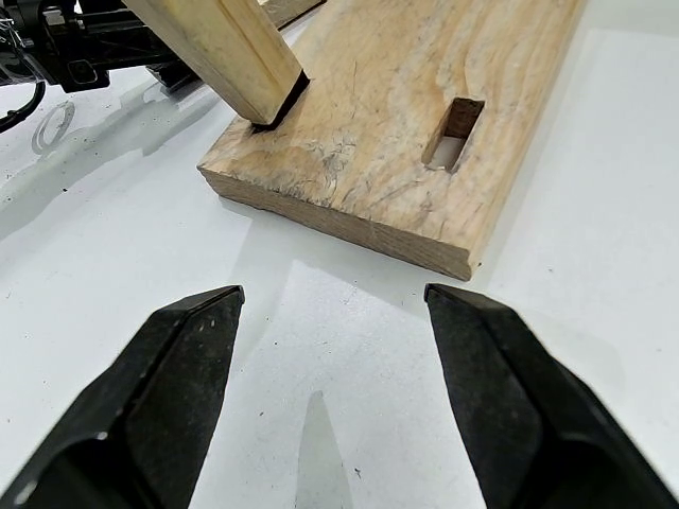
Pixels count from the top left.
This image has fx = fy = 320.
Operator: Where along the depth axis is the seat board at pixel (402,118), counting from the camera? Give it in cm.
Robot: 14.1
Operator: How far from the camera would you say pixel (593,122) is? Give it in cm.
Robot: 14.3
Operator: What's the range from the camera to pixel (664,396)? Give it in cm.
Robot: 9.8
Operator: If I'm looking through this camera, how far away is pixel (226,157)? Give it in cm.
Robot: 16.3
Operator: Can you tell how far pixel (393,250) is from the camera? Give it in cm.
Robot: 13.5
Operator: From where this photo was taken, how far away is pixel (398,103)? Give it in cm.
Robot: 14.6
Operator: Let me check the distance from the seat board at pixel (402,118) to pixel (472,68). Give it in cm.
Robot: 3.9
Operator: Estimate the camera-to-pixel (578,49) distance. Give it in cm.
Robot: 16.3
